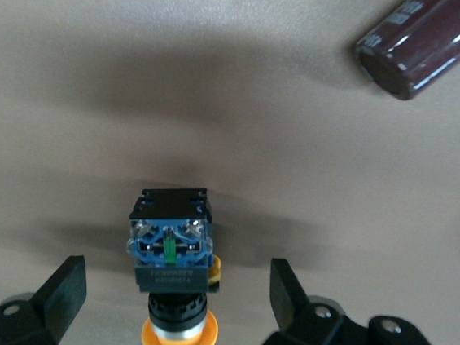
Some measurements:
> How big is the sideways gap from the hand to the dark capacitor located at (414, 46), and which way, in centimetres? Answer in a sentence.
The off-center distance of the dark capacitor located at (414, 46) from the gripper centerline is 8.3 centimetres to the right.
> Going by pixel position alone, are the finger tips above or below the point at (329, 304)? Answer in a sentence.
In the photo, the finger tips are above the point at (329, 304).
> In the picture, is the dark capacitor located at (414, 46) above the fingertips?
Yes.
